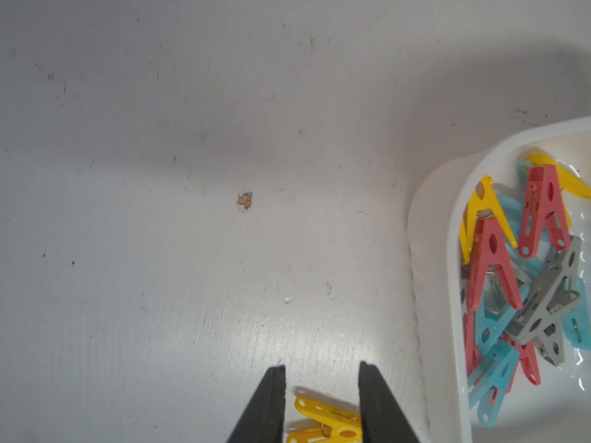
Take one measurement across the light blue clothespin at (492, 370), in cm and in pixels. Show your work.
True size ≈ 5.9 cm
Endpoints: (477, 411), (504, 341)
Size in the image = sqrt((504 - 477)^2 + (411 - 341)^2) = 75 px
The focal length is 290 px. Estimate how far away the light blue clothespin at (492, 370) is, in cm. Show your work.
Distance = focal length * true size / size in the image = 290 * 5.9 / 75 = 22.8 cm
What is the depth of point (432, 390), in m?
0.196
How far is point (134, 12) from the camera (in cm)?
15.8
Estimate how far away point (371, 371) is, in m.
0.083
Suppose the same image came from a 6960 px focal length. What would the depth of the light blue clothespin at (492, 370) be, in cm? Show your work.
Distance = focal length * true size / size in the image = 6960 * 5.9 / 75 = 547.5 cm
